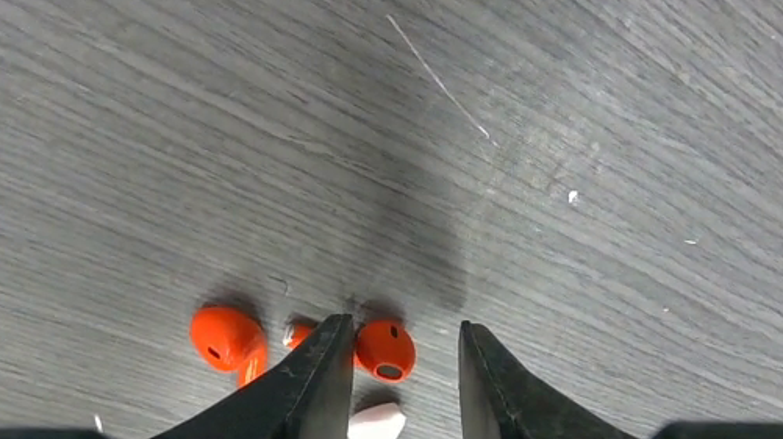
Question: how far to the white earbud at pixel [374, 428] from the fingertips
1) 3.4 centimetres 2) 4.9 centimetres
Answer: 1)

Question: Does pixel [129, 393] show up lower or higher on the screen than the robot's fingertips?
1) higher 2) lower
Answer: 2)

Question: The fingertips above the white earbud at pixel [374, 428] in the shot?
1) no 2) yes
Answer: 2)

